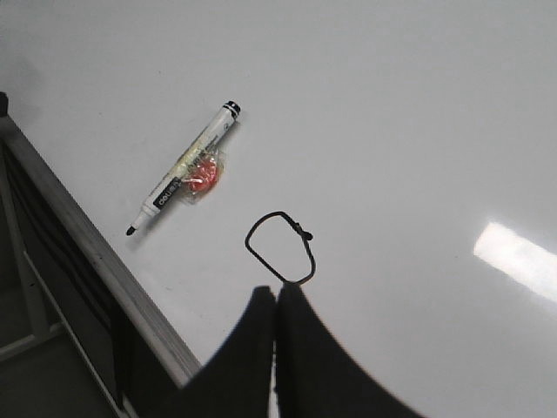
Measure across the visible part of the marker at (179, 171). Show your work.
Actual size ≈ 13.9 cm
Endpoints: (127, 234), (237, 104)
Size in the image = √((237 - 127)² + (234 - 104)²) = 170 px
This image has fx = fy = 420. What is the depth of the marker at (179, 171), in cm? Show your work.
Depth = focal length · actual size / size in the image = 420 · 13.9 / 170 = 34.3 cm
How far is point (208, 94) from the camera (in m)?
0.403
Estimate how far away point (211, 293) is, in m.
0.318
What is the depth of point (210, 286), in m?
0.320
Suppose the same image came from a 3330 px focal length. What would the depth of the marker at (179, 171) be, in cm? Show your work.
Depth = focal length · actual size / size in the image = 3330 · 13.9 / 170 = 272.3 cm
